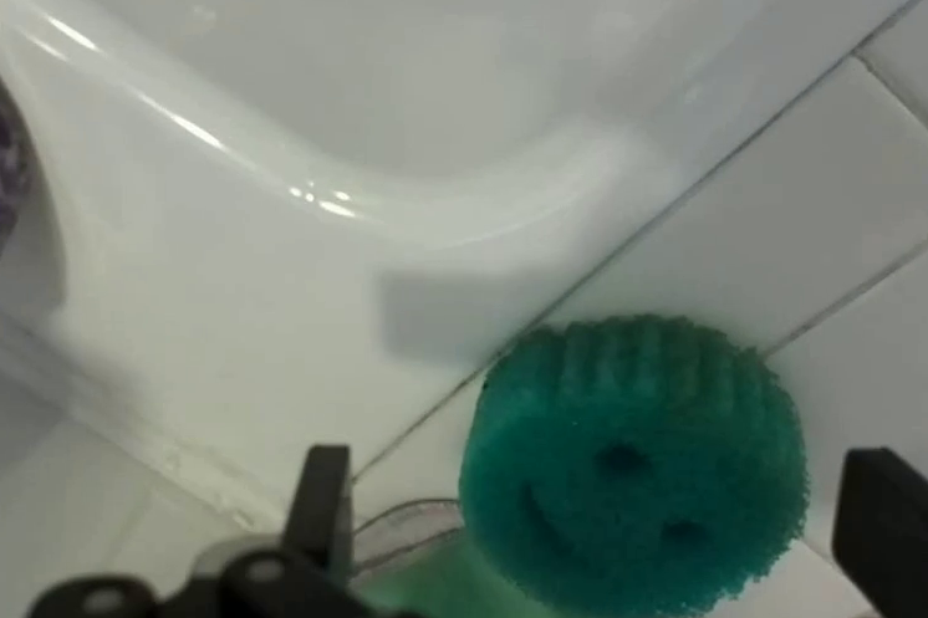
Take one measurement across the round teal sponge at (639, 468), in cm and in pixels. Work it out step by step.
Real span ≈ 9.4 cm
Edge pixels: (460, 482), (804, 457)
Apparent span = √((804 − 460)² + (482 − 457)²) = 345 px
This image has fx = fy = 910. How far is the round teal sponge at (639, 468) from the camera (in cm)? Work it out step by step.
Depth = focal length × real span / apparent span = 910 × 9.4 / 345 = 24.8 cm
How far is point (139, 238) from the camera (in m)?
0.287
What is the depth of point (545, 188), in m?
0.250
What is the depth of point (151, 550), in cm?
31.3
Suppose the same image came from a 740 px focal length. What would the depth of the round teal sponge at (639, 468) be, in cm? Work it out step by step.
Depth = focal length × real span / apparent span = 740 × 9.4 / 345 = 20.2 cm
